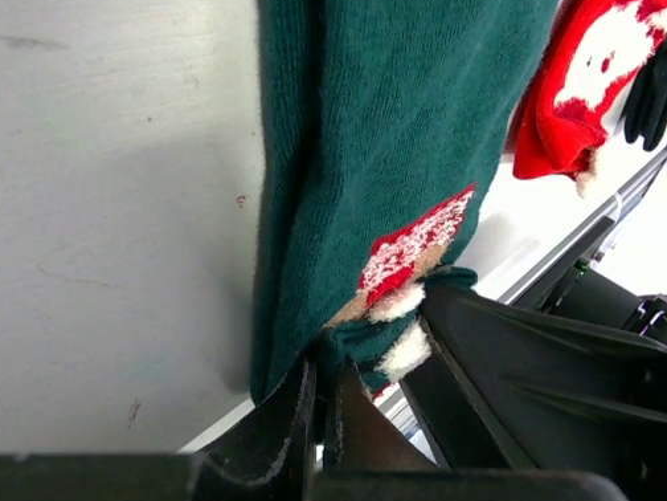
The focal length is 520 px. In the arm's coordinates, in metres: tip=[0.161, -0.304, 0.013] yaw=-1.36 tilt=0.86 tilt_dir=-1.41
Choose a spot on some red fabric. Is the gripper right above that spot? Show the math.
Red fabric: at (613, 27)
Where the gripper would land: (307, 347)
Gap right in the picture ~ 0.130 m
Gap up in the picture ~ 0.053 m
Picture right, in the arm's axes = (cos(yaw), sin(yaw)) = (cos(-1.36), sin(-1.36)) = (0.209, -0.978)
Picture up, in the arm's axes = (-sin(yaw), cos(yaw)) = (0.978, 0.209)
Move = gap right * picture right + gap up * picture up = 0.130 * (0.209, -0.978) + 0.053 * (0.978, 0.209) = (0.079, -0.116) m
Target = tip + move = (0.161, -0.304) + (0.079, -0.116) = (0.240, -0.420) m
Length of the move = sqrt(0.079**2 + (-0.116)**2) = 0.140 m
Lined up (within 0.02 m)? 0.140 >= 0.02, so no
